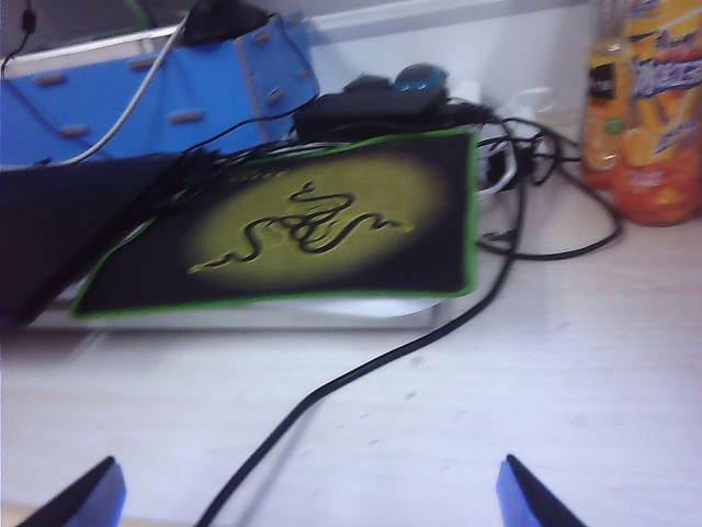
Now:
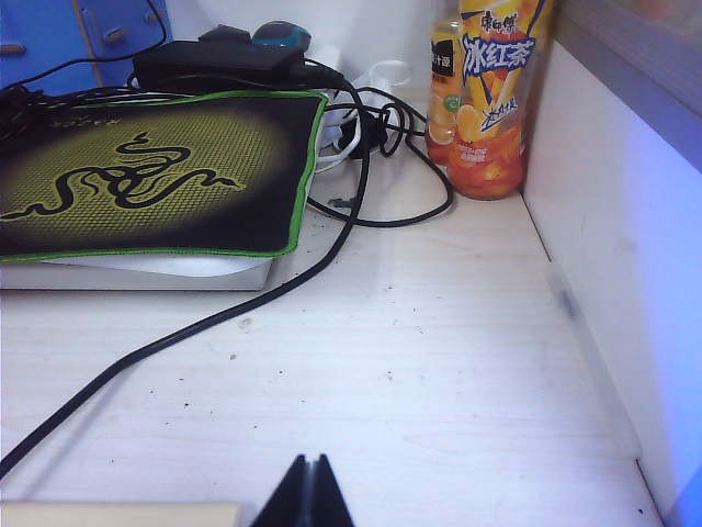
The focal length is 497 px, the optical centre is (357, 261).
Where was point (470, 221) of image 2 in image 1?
[644, 250]
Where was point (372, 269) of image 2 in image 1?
[541, 305]
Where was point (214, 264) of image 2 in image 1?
[395, 304]
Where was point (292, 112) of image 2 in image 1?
[444, 151]
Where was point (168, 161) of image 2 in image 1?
[337, 207]
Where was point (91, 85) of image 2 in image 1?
[259, 141]
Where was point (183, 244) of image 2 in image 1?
[365, 287]
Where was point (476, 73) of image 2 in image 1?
[648, 94]
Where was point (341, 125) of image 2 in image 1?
[489, 158]
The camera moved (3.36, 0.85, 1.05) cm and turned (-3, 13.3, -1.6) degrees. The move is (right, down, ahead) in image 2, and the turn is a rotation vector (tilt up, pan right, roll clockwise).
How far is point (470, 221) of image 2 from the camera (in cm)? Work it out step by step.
In image 1: (644, 250)
Lens distortion: small
With the camera's turn undone = (644, 250) rotated by (3, -13.3, 1.6) degrees = (507, 232)
Shift in x = 507 - 470 = 37 px
Pixels from centre = 507 - 357 = 150 px
Depth = (focal length × move right - pixels from centre × move ahead) / shift = (497 × 3.36 - 150 × 1.05) / 37 = (1669.92 - 157.5) / 37 = 1512.42 / 37 = 40.9 cm
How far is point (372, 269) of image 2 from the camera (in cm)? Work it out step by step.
In image 1: (541, 305)
Lens distortion: small
With the camera's turn undone = (541, 305) rotated by (3, -13.3, 1.6) degrees = (417, 280)
Shift in x = 417 - 372 = 45 px
Pixels from centre = 417 - 357 = 60 px
Depth = (focal length × move right - pixels from centre × move ahead) / shift = (497 × 3.36 - 60 × 1.05) / 45 = (1669.92 - 63) / 45 = 1606.92 / 45 = 35.7 cm
